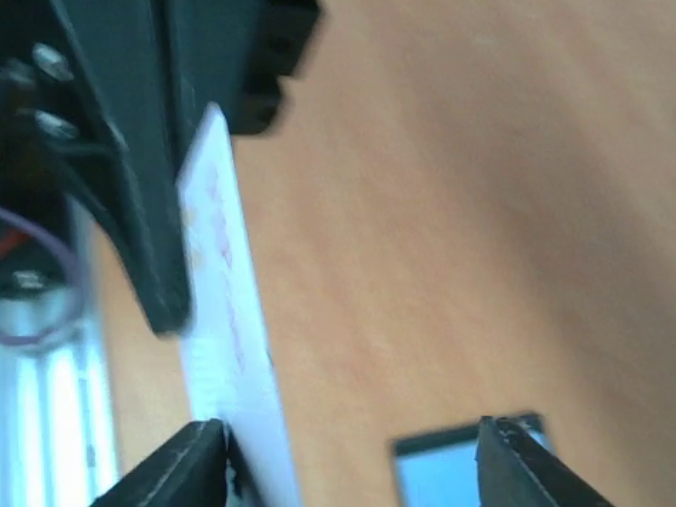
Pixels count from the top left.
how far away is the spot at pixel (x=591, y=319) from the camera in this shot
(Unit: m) 0.404
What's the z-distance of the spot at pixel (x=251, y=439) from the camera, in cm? 8.7
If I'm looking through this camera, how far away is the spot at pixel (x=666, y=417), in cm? 37.0
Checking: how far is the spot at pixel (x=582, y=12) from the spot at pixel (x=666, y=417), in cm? 38.4
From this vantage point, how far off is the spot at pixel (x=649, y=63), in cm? 50.1
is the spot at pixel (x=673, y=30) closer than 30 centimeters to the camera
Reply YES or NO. NO.
